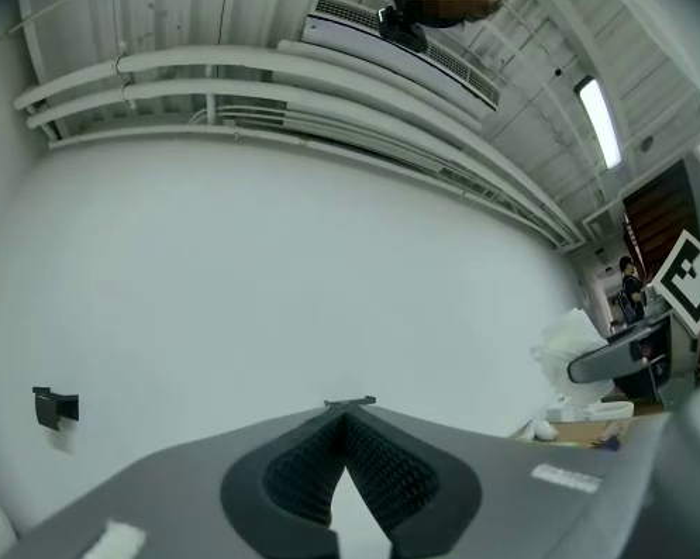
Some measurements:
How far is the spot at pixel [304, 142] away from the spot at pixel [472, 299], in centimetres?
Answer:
146.4 cm
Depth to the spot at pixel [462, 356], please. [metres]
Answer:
1.039 m
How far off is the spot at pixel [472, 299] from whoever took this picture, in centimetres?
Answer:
126.2 cm
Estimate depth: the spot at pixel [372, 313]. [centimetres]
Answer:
95.5 cm
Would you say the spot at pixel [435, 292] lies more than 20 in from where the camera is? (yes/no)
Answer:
yes
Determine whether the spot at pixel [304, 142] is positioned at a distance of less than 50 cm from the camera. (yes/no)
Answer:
no
